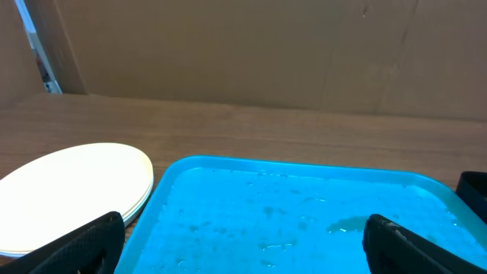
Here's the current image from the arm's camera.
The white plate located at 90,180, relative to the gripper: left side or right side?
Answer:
left
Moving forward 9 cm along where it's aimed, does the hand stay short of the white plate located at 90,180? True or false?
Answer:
true
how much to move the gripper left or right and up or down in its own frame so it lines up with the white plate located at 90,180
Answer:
left 21.6 cm and down 13.2 cm
